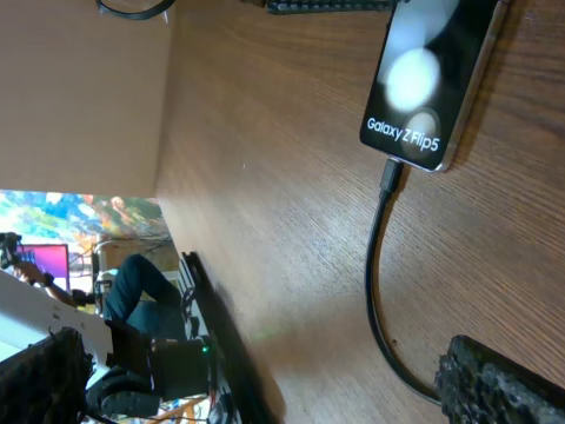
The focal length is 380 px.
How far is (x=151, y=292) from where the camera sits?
1.695m

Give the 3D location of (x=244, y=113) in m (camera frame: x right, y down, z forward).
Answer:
(-0.045, -0.114, 0.442)

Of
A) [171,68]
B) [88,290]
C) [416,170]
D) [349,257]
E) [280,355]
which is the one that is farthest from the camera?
[88,290]

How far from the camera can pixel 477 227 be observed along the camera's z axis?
193mm

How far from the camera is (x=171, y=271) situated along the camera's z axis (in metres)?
2.288

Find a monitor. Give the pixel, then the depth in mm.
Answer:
(42, 253), 2148 mm

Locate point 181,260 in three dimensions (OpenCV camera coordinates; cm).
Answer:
(-16.1, 7.8, 60.6)

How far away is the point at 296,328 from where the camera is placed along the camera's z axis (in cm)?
33.7

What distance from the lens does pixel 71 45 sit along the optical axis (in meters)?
0.689

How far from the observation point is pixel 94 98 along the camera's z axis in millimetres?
741

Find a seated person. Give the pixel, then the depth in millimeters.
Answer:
(137,295), 1666 millimeters

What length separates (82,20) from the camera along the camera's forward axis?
0.682 meters

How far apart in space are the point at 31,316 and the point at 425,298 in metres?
0.302

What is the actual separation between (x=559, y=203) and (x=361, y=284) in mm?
131

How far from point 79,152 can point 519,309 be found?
0.811 m

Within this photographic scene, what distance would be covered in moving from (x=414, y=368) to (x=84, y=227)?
2477 millimetres

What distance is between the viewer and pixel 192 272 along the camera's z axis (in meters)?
0.557

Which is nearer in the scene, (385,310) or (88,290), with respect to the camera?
(385,310)
